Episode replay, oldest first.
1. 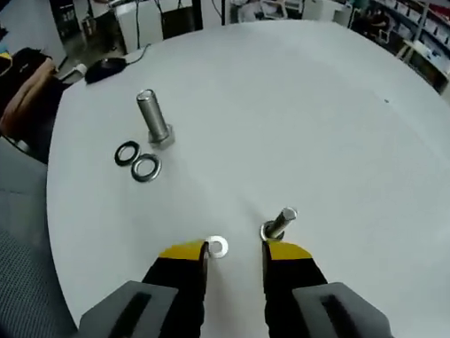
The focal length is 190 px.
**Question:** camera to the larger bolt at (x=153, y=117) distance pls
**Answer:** 17.4 centimeters

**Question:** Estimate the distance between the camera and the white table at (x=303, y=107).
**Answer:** 24.0 centimeters

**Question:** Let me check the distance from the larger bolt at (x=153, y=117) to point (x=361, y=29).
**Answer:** 447.2 centimeters

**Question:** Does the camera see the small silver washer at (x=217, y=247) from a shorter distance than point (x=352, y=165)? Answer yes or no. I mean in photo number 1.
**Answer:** yes

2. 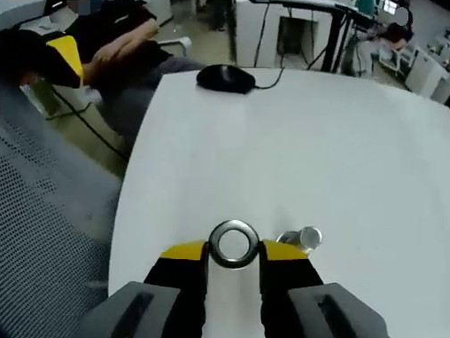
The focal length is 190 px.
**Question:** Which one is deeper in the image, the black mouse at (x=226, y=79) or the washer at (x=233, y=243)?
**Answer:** the black mouse

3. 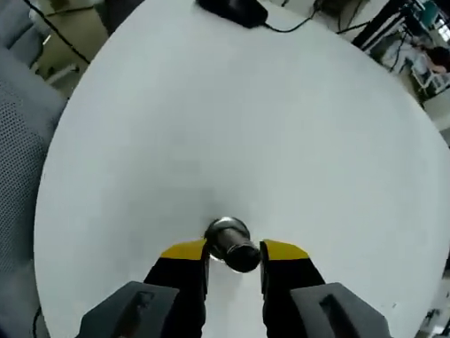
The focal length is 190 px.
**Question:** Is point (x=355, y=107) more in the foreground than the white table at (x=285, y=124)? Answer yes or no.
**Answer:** no

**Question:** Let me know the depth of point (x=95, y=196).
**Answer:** 14.3 centimeters

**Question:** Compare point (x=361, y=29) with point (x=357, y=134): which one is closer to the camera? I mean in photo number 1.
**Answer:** point (x=357, y=134)

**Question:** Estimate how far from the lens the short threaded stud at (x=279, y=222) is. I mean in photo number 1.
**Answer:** 11.0 centimeters

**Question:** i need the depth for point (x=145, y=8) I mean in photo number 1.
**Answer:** 111.9 centimeters

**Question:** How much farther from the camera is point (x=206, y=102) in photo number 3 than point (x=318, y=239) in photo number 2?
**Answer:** 5.5 centimeters

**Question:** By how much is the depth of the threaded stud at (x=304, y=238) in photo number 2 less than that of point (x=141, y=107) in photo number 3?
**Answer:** 4.3 centimeters

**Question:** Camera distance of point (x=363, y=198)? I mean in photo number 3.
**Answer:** 19.3 centimeters

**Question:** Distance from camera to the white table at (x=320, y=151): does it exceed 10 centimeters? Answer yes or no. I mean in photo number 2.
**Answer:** yes

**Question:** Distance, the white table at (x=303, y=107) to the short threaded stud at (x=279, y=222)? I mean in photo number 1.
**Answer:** 19.4 centimeters

